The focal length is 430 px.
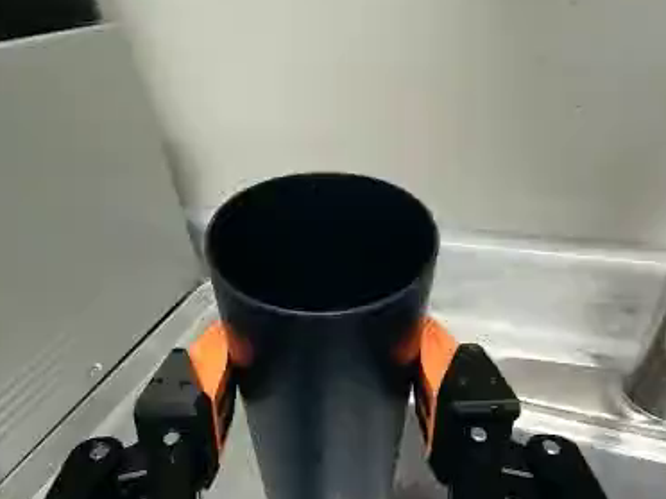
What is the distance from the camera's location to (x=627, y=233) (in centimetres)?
40.8

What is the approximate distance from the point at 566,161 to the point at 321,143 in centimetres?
23.7

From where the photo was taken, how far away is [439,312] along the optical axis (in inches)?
19.08

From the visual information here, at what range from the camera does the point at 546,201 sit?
41.7 centimetres

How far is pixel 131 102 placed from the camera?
0.409 m

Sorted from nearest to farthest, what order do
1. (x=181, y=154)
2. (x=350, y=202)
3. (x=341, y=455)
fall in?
(x=341, y=455) → (x=350, y=202) → (x=181, y=154)

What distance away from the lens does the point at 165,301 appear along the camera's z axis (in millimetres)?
486

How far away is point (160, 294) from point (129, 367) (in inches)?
3.29

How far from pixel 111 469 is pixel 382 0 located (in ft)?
1.286

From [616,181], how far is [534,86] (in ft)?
0.373

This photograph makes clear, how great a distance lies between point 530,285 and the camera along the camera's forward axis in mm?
438

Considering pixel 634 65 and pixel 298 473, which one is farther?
pixel 634 65

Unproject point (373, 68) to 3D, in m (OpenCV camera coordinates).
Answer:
(0.037, -0.170, 0.406)

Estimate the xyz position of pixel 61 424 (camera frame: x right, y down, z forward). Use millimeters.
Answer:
(-242, 157, 372)

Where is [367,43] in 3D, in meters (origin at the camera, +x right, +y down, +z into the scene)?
(0.031, -0.189, 0.396)

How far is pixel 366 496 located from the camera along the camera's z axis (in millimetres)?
176

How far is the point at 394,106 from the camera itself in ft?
1.368

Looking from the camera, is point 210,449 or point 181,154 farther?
point 181,154

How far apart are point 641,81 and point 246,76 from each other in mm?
357

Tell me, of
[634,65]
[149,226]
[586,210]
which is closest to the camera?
[634,65]

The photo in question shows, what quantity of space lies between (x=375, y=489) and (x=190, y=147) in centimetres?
45.8

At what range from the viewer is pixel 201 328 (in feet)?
1.732

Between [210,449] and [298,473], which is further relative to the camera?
[298,473]
